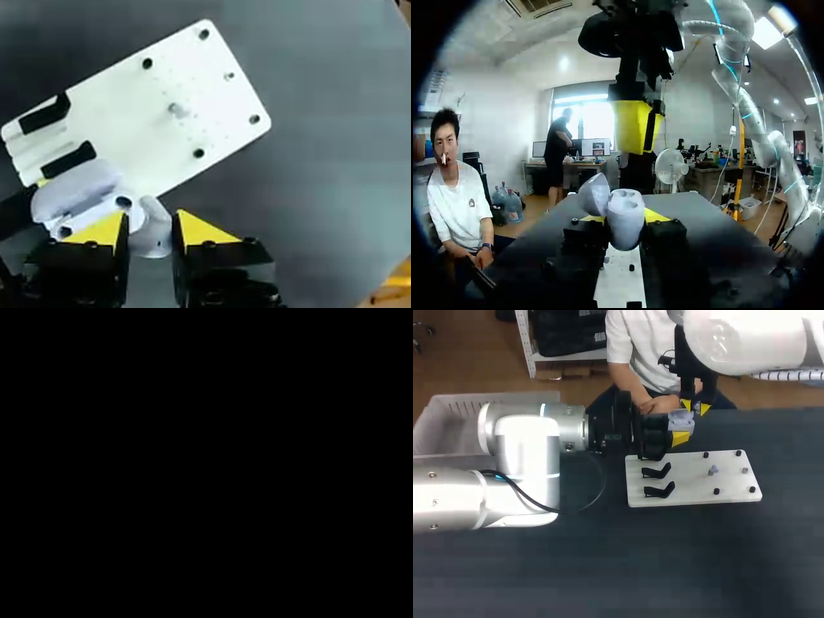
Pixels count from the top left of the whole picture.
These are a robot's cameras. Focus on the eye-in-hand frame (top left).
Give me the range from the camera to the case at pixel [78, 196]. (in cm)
approximately 12.8cm
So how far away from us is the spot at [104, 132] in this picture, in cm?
approximately 33.1cm
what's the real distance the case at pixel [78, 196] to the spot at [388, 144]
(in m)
approximately 0.459m
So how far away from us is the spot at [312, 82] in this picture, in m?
approximately 0.394m
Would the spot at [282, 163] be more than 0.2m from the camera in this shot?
yep
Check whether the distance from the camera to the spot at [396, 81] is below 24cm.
nope
